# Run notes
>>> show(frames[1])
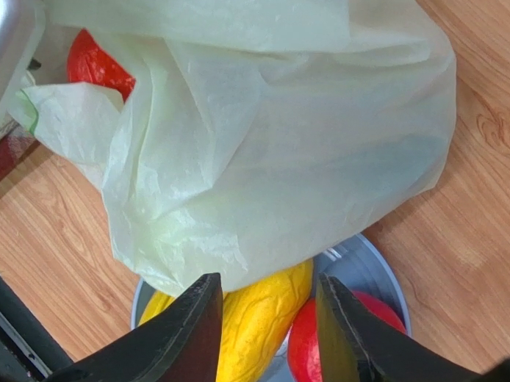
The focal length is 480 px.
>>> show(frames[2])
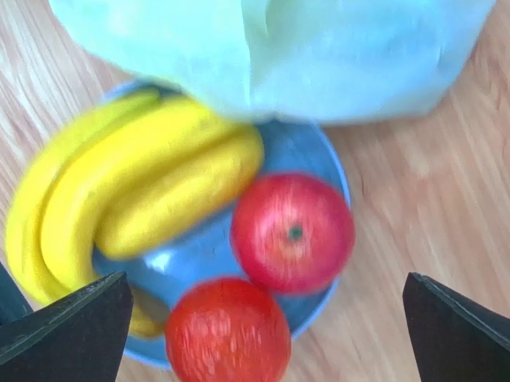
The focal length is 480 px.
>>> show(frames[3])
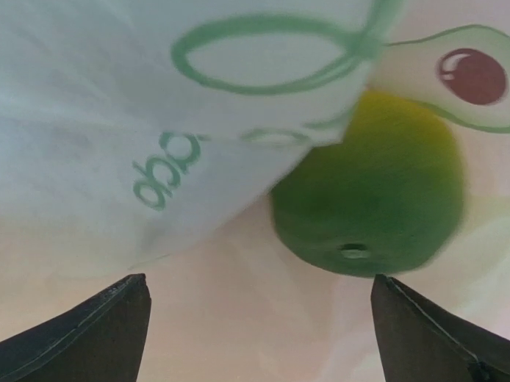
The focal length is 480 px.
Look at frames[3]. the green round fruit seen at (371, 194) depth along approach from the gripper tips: 3.9 centimetres
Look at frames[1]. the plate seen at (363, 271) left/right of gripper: Right
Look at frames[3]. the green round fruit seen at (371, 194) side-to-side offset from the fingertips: 3.8 centimetres to the right
